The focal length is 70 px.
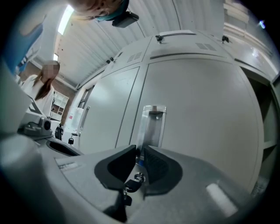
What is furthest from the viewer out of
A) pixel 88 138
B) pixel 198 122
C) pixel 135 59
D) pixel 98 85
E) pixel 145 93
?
pixel 98 85

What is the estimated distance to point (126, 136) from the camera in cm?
12.2

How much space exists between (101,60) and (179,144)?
2.656 meters

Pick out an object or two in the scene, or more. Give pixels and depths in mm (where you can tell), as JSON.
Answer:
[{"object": "pale grey metal locker door", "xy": [205, 109]}, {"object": "shiny metal bar handle", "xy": [152, 124], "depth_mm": 119}]

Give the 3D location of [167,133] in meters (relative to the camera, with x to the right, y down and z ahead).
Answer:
(0.041, 0.034, 0.094)

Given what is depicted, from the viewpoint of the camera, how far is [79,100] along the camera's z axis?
2.826 m

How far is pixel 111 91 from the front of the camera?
0.207 meters

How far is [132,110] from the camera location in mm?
139

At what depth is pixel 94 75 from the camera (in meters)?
2.150

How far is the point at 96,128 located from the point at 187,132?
0.223m

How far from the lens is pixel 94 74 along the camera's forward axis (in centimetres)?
205.6

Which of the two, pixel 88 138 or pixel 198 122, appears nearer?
pixel 198 122

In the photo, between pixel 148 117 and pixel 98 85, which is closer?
pixel 148 117

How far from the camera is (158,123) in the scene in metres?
0.117

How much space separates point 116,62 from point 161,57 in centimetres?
28.3

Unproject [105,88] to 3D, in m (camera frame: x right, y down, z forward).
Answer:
(-0.141, -0.093, 0.239)

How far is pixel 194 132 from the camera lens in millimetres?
77

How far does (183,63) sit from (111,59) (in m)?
0.400
